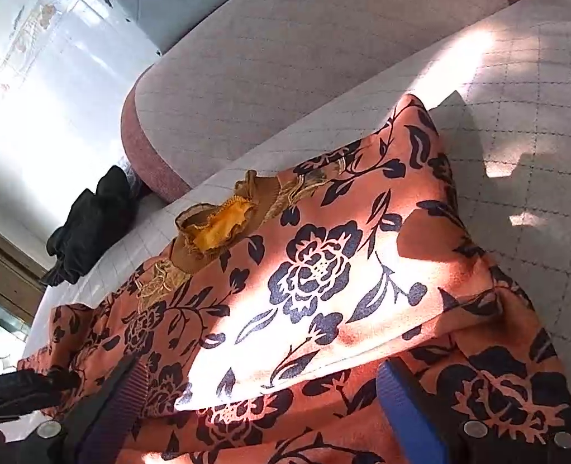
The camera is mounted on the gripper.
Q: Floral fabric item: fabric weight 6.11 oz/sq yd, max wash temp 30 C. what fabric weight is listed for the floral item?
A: The listed fabric weight is 6.11 oz/sq yd.
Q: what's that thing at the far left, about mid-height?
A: A crumpled black cloth
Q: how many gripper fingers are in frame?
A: Two
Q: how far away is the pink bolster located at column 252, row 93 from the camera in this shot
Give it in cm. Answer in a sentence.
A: The range from the camera to the pink bolster located at column 252, row 93 is 48.9 cm.
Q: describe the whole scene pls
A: An orange garment with a dark floral print lies loosely folded on a light quilted seat or bed, with a padded cushion or backrest behind it. A crumpled black cloth sits off to the left, and patches of bright sunlight fall across the fabric. The gripper's fingers show along the bottom edge.
